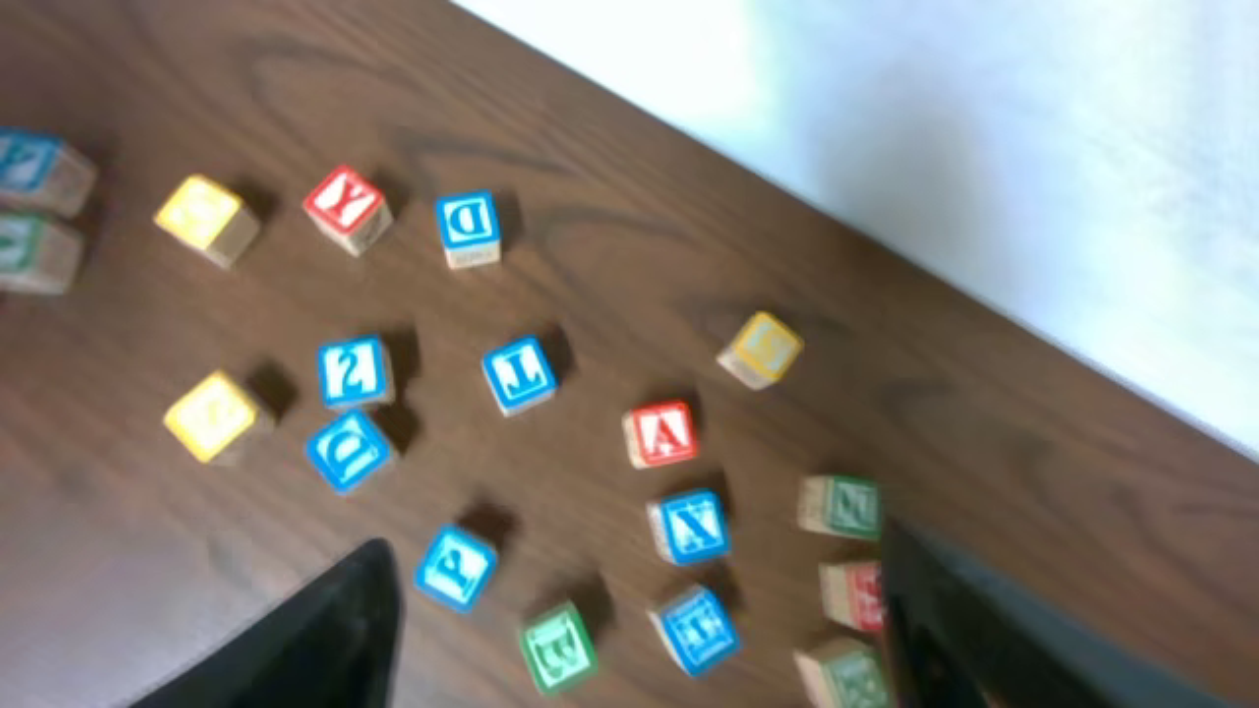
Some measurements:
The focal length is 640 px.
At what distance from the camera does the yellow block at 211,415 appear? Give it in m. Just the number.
0.303
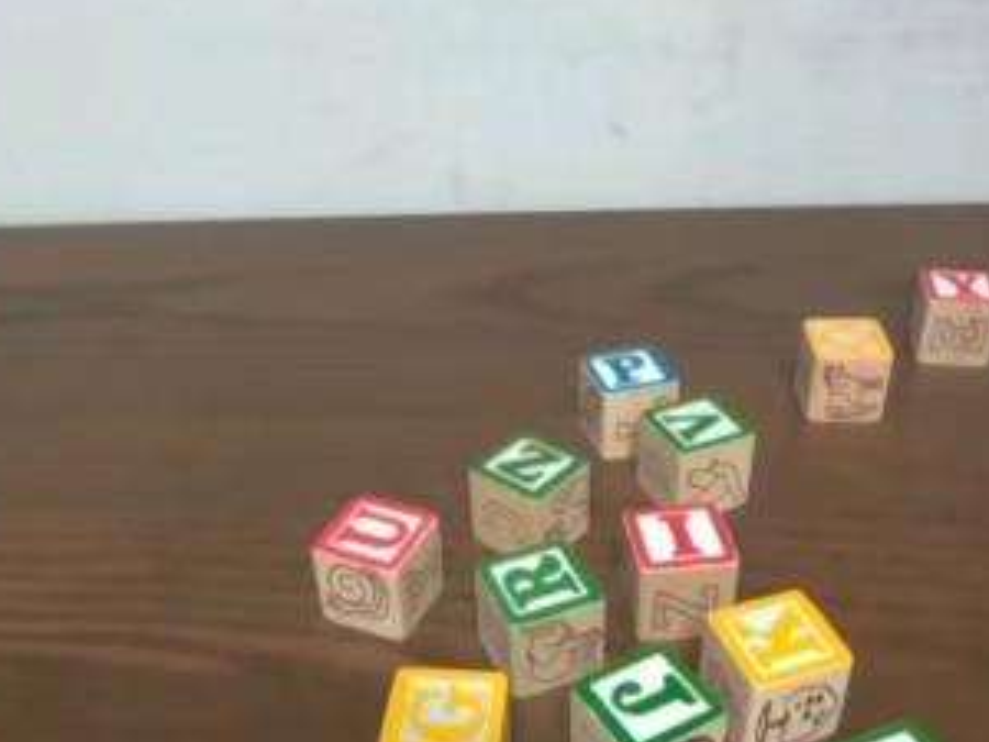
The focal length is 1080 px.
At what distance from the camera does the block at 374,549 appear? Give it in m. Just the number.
0.326
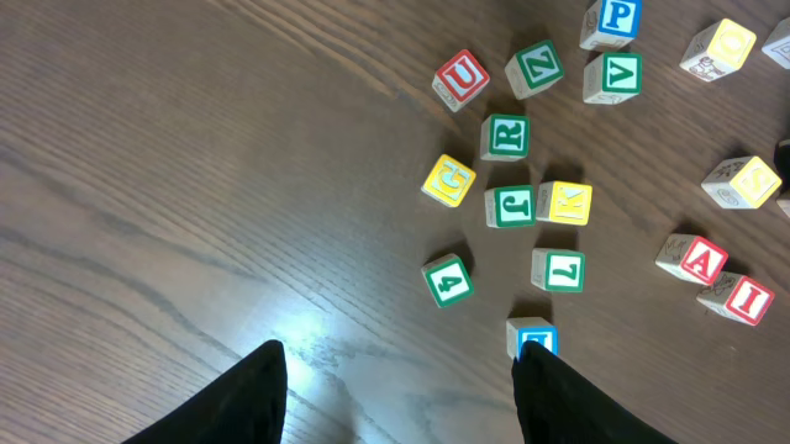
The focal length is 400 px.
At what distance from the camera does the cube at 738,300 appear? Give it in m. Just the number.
0.304
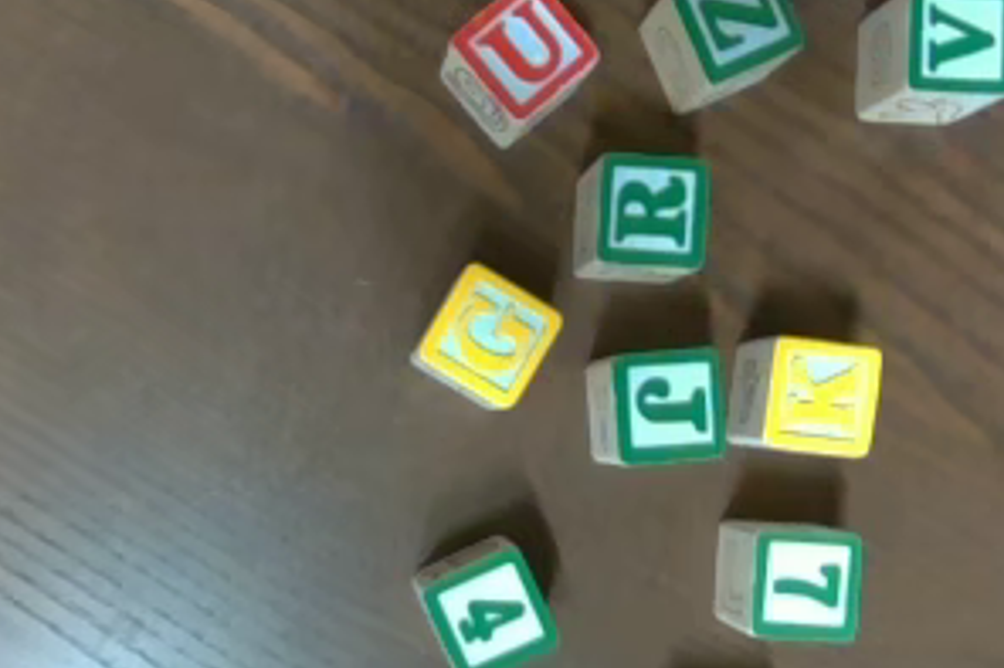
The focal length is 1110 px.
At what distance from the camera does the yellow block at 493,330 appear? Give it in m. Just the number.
0.300
